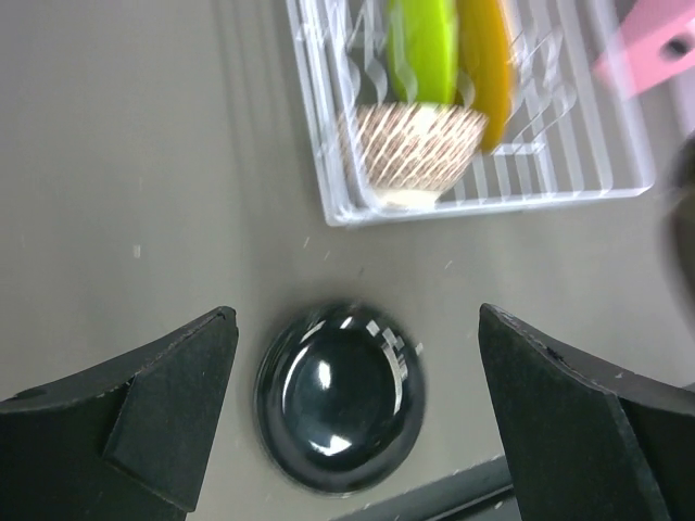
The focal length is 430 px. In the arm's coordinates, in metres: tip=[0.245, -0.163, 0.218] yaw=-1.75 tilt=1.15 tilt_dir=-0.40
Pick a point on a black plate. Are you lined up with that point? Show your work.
Black plate: pixel (341, 380)
Where the gripper would land if lowered straight down: (243, 340)
Offset right in the picture ≈ 0.081 m
Offset up in the picture ≈ -0.031 m
Picture right, in the arm's axes = (cos(yaw), sin(yaw)) = (cos(-1.75), sin(-1.75)) = (-0.178, -0.984)
Picture up, in the arm's axes = (-sin(yaw), cos(yaw)) = (0.984, -0.178)
Move = offset right × picture right + offset up × picture up = 0.081 × (-0.178, -0.984) + (-0.031) × (0.984, -0.178) = (-0.045, -0.074) m
New position = tip + move = (0.245, -0.163) + (-0.045, -0.074) = (0.200, -0.237) m
Length of the move = √((-0.045)² + (-0.074)²) = 0.087 m
Lined up (within 0.02 m)? 0.087 ≥ 0.02, so no
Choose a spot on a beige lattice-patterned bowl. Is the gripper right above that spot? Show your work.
Beige lattice-patterned bowl: pixel (418, 147)
Where the gripper would land if lowered straight down: (243, 340)
Offset right in the picture ≈ 0.080 m
Offset up in the picture ≈ 0.120 m
Picture right, in the arm's axes = (cos(yaw), sin(yaw)) = (cos(-1.75), sin(-1.75)) = (-0.178, -0.984)
Picture up, in the arm's axes = (-sin(yaw), cos(yaw)) = (0.984, -0.178)
Move = offset right × picture right + offset up × picture up = 0.080 × (-0.178, -0.984) + 0.120 × (0.984, -0.178) = (0.104, -0.100) m
New position = tip + move = (0.245, -0.163) + (0.104, -0.100) = (0.349, -0.263) m
Length of the move = √(0.104² + (-0.100)²) = 0.144 m
Lined up (within 0.02 m)? 0.144 ≥ 0.02, so no
